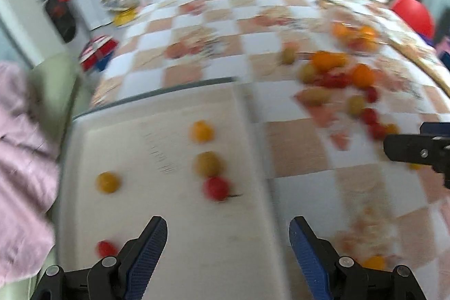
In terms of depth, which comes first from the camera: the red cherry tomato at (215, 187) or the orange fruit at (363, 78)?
The red cherry tomato is the nearer one.
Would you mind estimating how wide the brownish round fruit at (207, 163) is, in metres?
Best guess: 0.026 metres.
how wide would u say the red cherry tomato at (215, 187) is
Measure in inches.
The red cherry tomato at (215, 187): about 0.9 inches.
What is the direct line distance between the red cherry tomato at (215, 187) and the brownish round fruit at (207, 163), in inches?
roughly 0.9 inches
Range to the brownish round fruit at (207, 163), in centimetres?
It's about 18.6 centimetres away.
